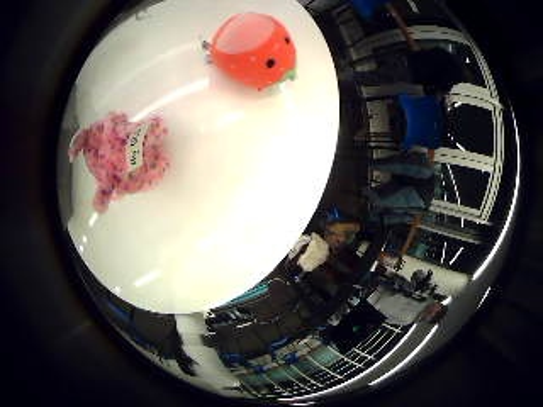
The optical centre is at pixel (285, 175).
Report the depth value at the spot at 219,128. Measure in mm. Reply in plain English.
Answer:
The spot at 219,128 lies at roughly 174 mm from the camera.
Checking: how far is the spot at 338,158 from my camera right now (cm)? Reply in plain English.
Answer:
The spot at 338,158 is at a depth of 152.4 cm.
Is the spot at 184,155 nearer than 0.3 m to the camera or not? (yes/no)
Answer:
Yes.
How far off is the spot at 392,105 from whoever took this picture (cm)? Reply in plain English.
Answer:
Measured from the camera, the spot at 392,105 is 151.5 cm away.
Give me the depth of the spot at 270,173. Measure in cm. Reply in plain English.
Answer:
The range from the camera to the spot at 270,173 is 23.2 cm.
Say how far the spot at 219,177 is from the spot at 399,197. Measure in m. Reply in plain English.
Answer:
Taking depth into account, the spot at 219,177 and the spot at 399,197 are 1.260 m apart.
